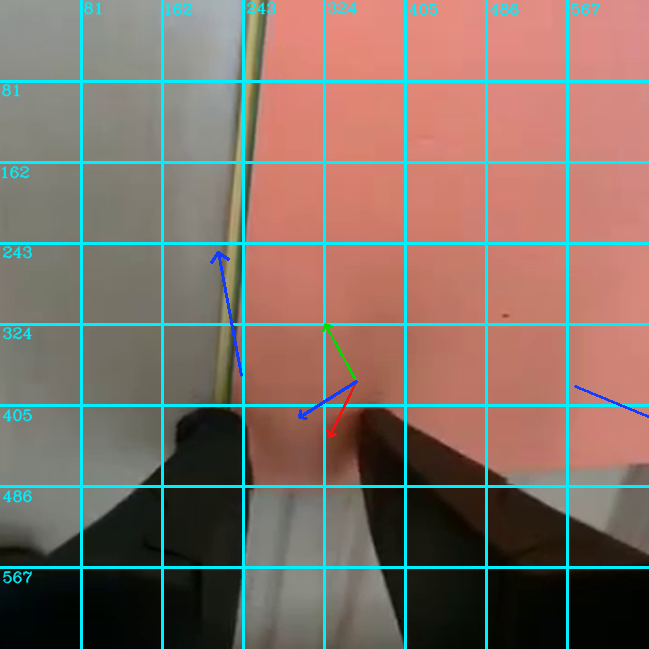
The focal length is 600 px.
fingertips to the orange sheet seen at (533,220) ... 53 millimetres
